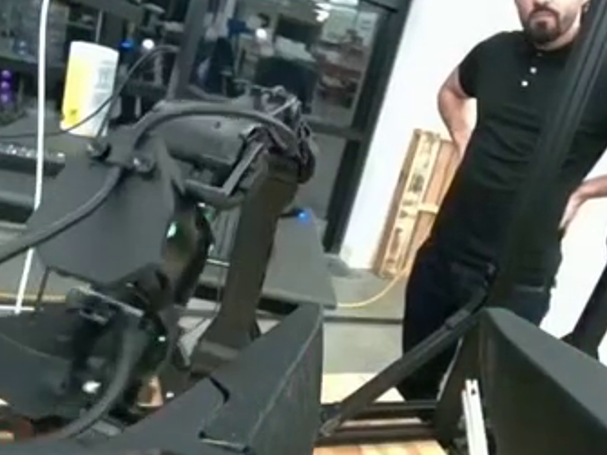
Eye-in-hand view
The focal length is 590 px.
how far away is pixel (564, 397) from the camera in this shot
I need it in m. 0.070 m
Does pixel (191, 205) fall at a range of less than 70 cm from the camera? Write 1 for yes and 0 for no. 1
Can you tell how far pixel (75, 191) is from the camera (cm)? 31.4 cm
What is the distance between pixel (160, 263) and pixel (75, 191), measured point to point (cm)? 6.0 cm
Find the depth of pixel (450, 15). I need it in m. 3.398 m
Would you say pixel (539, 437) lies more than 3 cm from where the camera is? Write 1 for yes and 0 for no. 1
